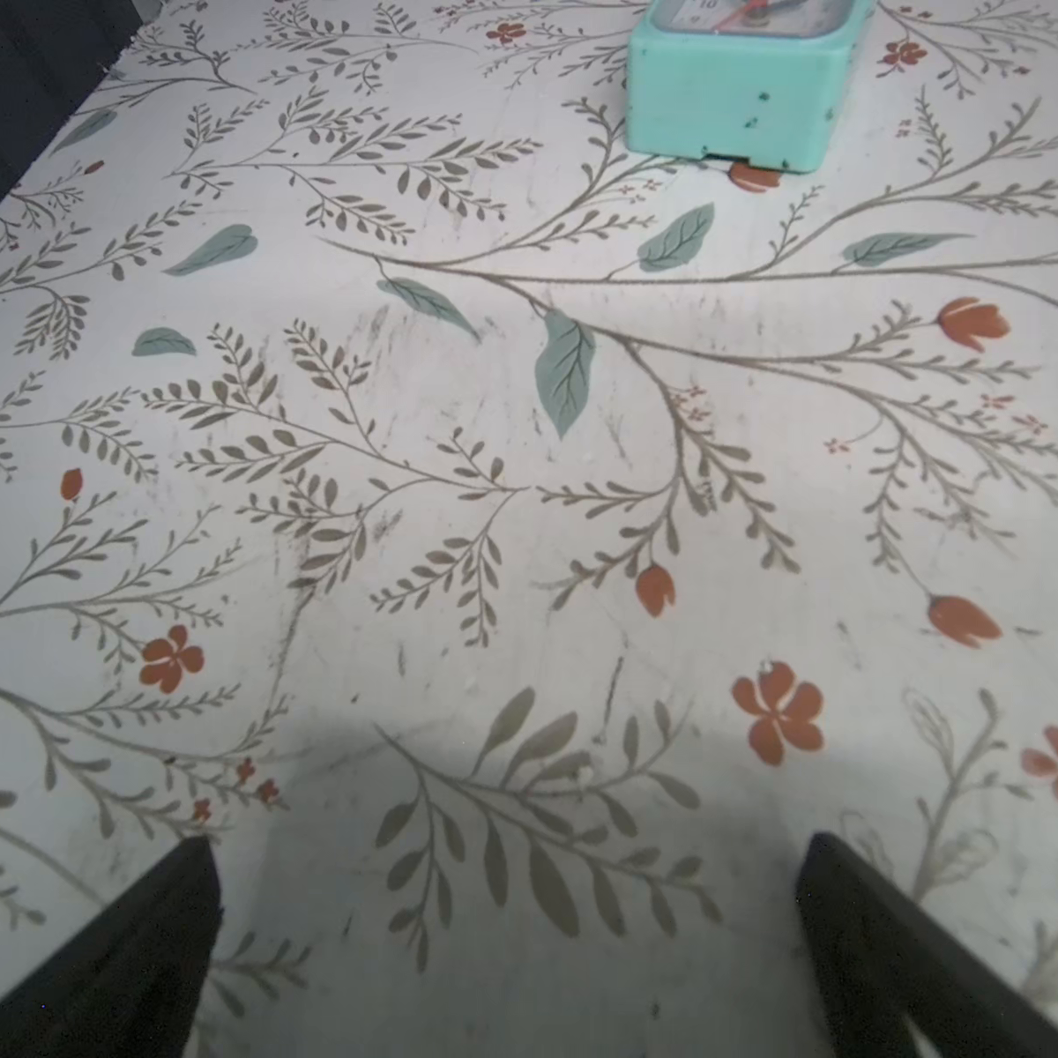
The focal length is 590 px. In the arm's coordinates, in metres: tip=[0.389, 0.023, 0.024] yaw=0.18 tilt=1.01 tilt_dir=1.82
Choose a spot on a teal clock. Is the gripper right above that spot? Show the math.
Teal clock: at (737, 82)
Going straight down, the gripper lands at: (512, 866)
Offset right in the picture ≈ 0.068 m
Offset up in the picture ≈ 0.176 m
Picture right, in the arm's axes = (cos(yaw), sin(yaw)) = (cos(0.18), sin(0.18)) = (0.984, 0.179)
Picture up, in the arm's axes = (-sin(yaw), cos(yaw)) = (-0.179, 0.984)
Move = offset right × picture right + offset up × picture up = 0.068 × (0.984, 0.179) + 0.176 × (-0.179, 0.984) = (0.035, 0.185) m
Goal = tip + move = (0.389, 0.023) + (0.035, 0.185) = (0.424, 0.208) m
Distance to move = √(0.035² + 0.185²) = 0.188 m
Lined up (within 0.02 m)? 0.188 ≥ 0.02, so no
